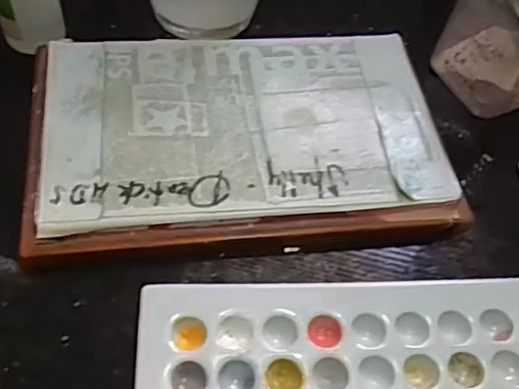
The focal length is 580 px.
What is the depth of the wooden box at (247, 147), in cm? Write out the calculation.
Opposite edges: (23, 194), (460, 183)
Actual size ~ 16.1 cm
Apparent size = sqrt((460 - 23)**2 + (194 - 183)**2) = 437 px
Distance from the camera = focal length * actual size / apparent size = 580 * 16.1 / 437 = 21.4 cm
